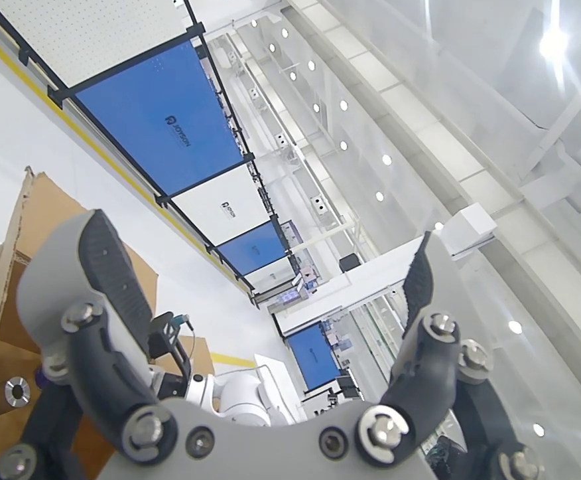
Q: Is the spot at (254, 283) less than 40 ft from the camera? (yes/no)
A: Yes.
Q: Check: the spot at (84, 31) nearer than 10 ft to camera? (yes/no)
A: Yes.
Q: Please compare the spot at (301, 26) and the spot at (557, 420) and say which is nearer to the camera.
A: The spot at (557, 420).
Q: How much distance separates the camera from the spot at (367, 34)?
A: ~21.4 ft.
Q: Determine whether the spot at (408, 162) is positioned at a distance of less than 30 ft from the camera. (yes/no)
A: Yes.
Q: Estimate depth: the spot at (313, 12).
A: ~23.4 ft.
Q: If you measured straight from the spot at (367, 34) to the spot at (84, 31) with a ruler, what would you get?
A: ~20.9 ft.
